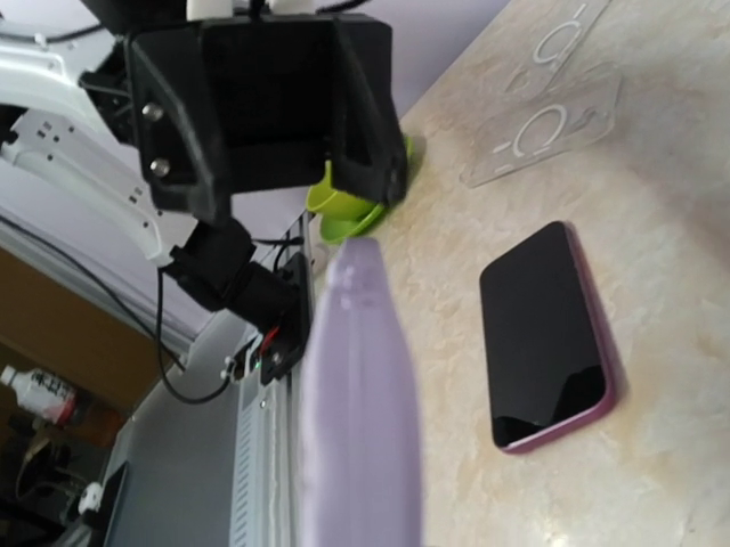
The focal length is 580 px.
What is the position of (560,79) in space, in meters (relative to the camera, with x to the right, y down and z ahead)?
(0.171, -0.166, 0.466)

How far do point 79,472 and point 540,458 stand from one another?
348.8cm

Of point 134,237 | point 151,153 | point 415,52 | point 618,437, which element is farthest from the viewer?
point 415,52

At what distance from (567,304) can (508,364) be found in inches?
1.86

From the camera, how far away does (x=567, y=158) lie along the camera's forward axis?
0.399 meters

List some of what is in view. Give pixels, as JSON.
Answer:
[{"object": "clear phone case", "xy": [548, 114]}]

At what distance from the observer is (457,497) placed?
303 mm

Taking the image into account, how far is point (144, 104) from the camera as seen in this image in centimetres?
18.5

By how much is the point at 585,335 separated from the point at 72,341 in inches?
62.21

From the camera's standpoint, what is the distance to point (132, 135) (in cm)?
33.8

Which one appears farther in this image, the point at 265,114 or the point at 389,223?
the point at 389,223

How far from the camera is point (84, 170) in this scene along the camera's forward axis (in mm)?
496

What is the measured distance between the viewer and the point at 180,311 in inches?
34.80

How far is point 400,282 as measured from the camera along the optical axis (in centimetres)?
49.1

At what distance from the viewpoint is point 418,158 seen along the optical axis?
61.3cm

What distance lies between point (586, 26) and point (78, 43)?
1.373 ft

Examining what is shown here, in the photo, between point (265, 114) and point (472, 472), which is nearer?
point (265, 114)

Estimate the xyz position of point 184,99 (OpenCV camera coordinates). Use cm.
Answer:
(-5.1, -5.1, 16.2)
